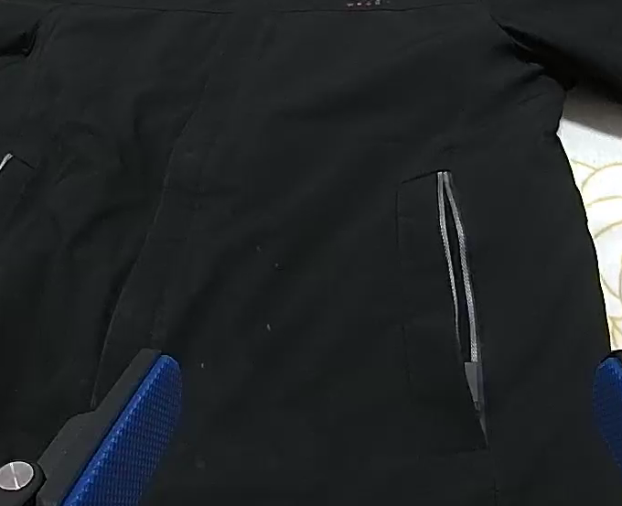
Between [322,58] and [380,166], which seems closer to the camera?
[380,166]

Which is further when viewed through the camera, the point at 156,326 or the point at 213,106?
the point at 213,106

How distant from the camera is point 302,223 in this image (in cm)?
34.3

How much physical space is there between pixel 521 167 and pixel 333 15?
21.8 cm

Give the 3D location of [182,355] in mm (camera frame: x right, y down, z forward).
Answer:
(-72, 57, 304)

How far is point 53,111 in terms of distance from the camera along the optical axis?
418 millimetres

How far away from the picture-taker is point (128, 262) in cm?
33.9

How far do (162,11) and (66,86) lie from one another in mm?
116

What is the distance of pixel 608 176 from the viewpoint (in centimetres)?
38.0

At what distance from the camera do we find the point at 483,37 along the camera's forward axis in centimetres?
40.1

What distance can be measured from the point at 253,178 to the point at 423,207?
0.364 feet

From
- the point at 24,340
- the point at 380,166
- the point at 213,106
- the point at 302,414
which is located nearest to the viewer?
the point at 302,414

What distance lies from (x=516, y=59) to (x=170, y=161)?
0.270 m

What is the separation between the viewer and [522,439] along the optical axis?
10.03 inches

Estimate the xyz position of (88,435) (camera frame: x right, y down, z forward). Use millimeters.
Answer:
(-39, 31, 88)

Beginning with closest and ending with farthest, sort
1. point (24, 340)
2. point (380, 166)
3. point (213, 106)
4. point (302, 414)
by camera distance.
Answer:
point (302, 414), point (24, 340), point (380, 166), point (213, 106)

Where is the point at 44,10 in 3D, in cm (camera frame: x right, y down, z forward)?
(-27.3, -23.1, 47.9)

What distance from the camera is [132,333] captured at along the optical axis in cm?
31.0

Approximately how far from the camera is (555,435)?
9.98 inches

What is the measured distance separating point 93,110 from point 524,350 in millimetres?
351

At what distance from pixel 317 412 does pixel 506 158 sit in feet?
0.668

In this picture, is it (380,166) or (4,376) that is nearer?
(4,376)

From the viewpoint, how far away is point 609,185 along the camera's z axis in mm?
375
